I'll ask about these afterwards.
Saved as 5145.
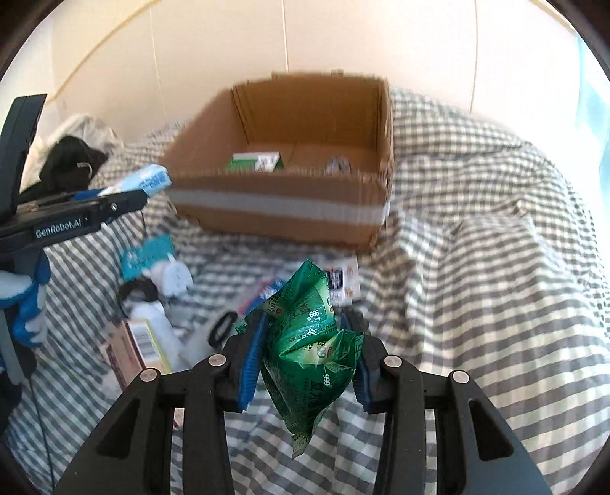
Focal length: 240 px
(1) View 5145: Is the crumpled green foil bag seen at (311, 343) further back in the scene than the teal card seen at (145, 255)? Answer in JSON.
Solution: {"result": false}
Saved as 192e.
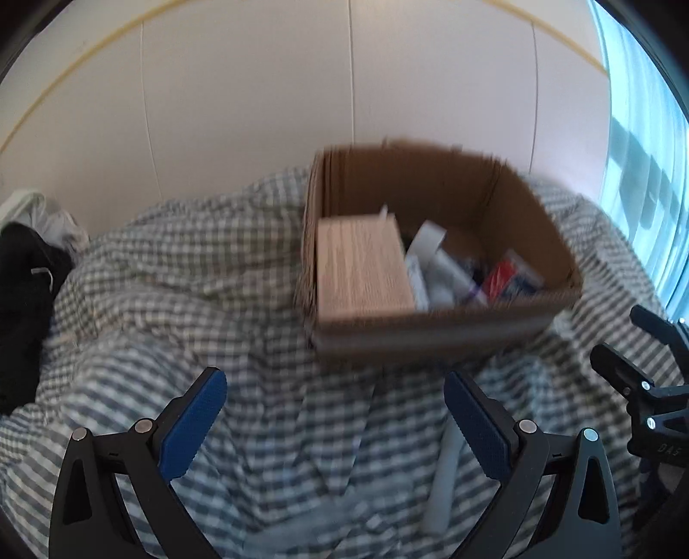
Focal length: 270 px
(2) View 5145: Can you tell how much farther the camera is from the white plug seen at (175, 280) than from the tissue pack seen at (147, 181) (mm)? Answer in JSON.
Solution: {"result_mm": 106}
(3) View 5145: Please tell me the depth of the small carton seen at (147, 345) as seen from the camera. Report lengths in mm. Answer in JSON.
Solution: {"result_mm": 163}
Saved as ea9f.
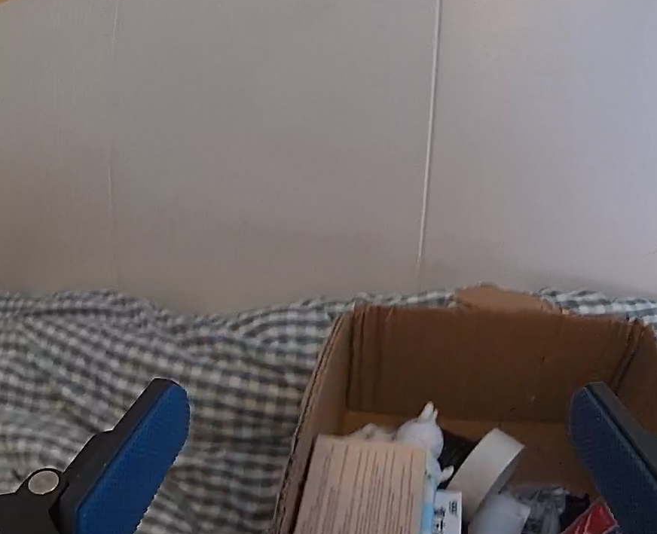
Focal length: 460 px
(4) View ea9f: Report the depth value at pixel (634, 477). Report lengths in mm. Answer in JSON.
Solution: {"result_mm": 69}
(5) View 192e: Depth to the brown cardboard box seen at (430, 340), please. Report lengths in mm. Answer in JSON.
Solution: {"result_mm": 207}
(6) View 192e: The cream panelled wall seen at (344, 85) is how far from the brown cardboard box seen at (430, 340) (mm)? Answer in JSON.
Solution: {"result_mm": 410}
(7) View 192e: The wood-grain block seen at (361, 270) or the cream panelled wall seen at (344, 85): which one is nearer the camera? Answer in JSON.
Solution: {"result": "wood-grain block"}
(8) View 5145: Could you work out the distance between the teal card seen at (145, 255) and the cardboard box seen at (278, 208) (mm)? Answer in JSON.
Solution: {"result_mm": 244}
